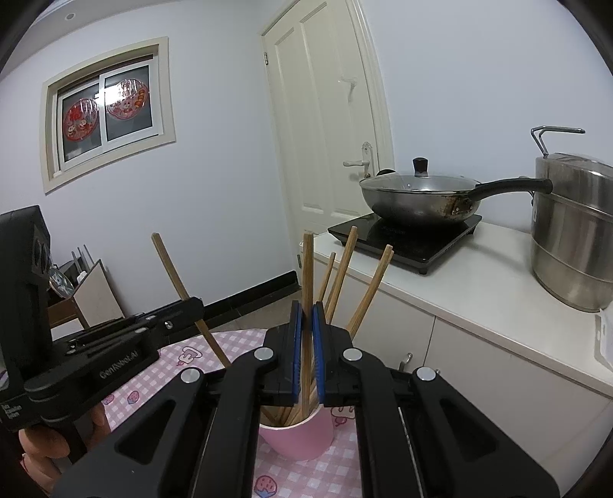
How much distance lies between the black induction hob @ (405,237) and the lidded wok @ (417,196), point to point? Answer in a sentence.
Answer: It's about 9.5 cm.
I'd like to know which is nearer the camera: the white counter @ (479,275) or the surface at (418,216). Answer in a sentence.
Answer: I'd say the white counter @ (479,275).
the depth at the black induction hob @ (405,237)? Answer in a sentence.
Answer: The camera is 46.7 cm from the black induction hob @ (405,237).
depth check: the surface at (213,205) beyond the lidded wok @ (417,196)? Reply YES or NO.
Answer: YES
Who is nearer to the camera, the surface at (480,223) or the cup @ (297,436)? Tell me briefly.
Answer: The cup @ (297,436).
